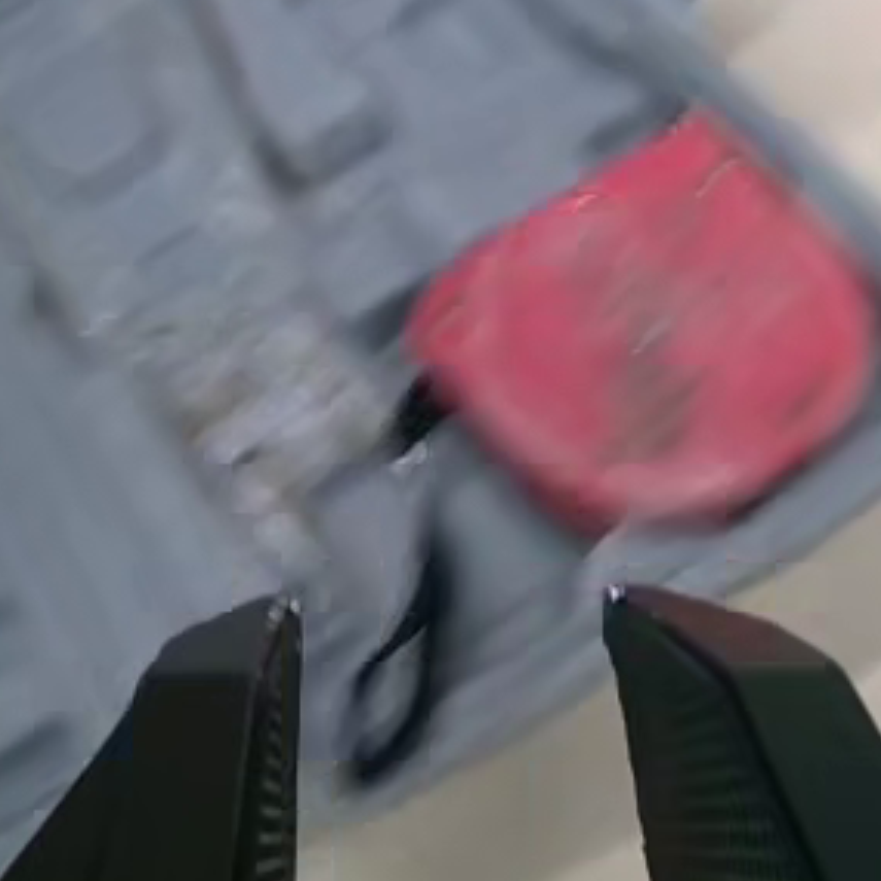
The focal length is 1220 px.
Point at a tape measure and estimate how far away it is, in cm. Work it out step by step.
Location: (656, 341)
Endpoints: (502, 458), (818, 221)
Span in the image = √((818 − 502)² + (458 − 221)²) = 395 px
Actual span ≈ 5.9 cm
Distance from the camera = focal length × actual span / span in the image = 1220 × 5.9 / 395 = 18.2 cm
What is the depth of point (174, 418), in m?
0.197
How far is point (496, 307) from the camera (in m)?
0.182
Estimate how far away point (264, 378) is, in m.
0.198
